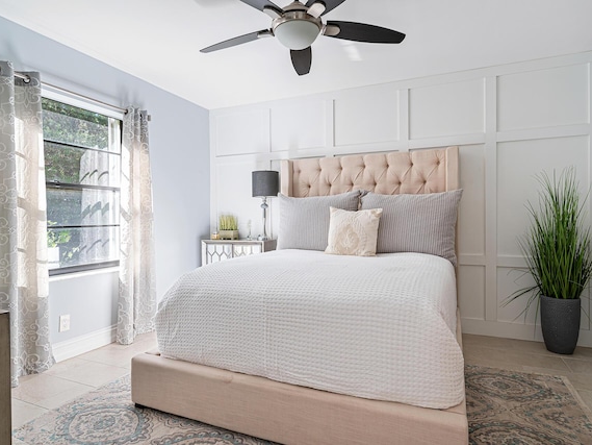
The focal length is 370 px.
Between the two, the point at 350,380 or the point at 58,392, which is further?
the point at 58,392

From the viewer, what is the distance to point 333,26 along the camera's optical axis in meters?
2.12

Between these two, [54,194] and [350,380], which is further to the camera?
[54,194]

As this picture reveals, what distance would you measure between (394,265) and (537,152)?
6.67 feet

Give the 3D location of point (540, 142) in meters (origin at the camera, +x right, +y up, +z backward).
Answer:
(2.09, 0.69, -3.17)

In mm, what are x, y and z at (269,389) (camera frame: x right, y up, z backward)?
(-117, -745, -1637)

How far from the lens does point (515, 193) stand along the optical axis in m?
3.25

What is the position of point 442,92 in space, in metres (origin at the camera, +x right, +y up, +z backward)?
(1.38, 1.22, -3.46)

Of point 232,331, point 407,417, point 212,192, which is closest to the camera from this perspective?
point 407,417

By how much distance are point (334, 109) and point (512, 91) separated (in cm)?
163

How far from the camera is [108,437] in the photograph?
1.75 meters

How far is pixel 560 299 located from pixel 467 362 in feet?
2.88

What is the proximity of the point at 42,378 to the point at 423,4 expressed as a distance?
3500 millimetres

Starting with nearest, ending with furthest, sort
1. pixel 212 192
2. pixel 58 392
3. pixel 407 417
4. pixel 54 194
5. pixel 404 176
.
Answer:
1. pixel 407 417
2. pixel 58 392
3. pixel 54 194
4. pixel 404 176
5. pixel 212 192

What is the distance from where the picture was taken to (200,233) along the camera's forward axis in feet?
14.3

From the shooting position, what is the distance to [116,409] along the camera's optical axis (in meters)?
2.01

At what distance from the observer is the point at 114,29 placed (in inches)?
103

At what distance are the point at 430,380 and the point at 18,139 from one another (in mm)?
2890

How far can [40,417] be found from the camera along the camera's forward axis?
1942 millimetres

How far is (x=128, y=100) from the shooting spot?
340cm

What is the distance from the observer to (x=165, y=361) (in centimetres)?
189

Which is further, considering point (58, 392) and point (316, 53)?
point (316, 53)

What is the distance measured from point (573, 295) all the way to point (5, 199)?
4115 millimetres
